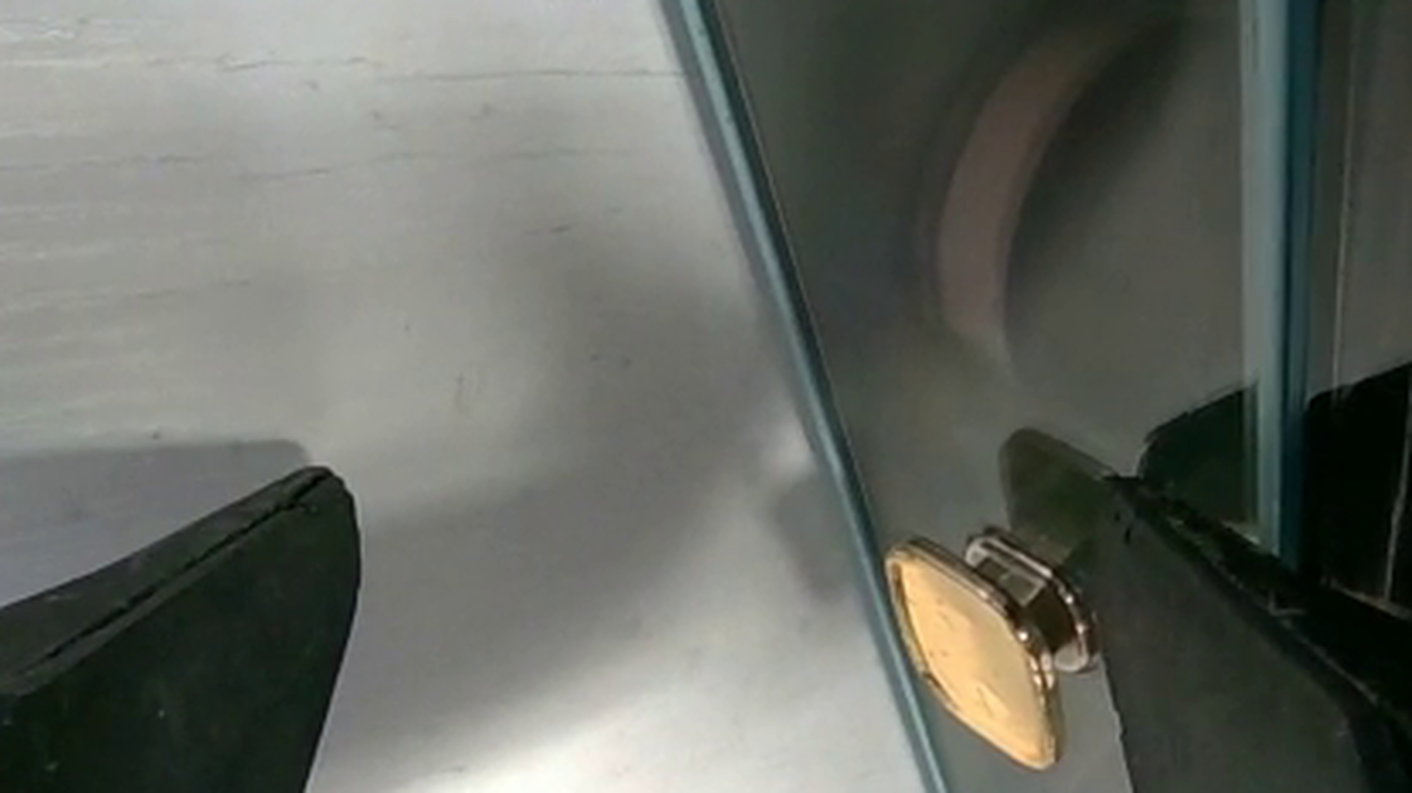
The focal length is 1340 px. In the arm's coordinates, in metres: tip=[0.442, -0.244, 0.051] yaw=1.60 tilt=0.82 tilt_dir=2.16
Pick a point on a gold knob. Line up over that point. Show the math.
Gold knob: pixel (991, 624)
Spot straight below the gripper: (543, 390)
Gap right in the image ≈ 0.035 m
Gap up in the image ≈ -0.028 m
Image right, in the arm's axes = (cos(yaw), sin(yaw)) = (cos(1.60), sin(1.60)) = (-0.029, 1.000)
Image up, in the arm's axes = (-sin(yaw), cos(yaw)) = (-1.000, -0.029)
Move = gap right × image right + gap up × image up = 0.035 × (-0.029, 1.000) + (-0.028) × (-1.000, -0.029) = (0.027, 0.036) m
Target = tip + move = (0.442, -0.244) + (0.027, 0.036) = (0.469, -0.208) m
Length of the move = √(0.027² + 0.036²) = 0.045 m
Lined up to begin with (within 0.02 m)? 0.045 ≥ 0.02, so no
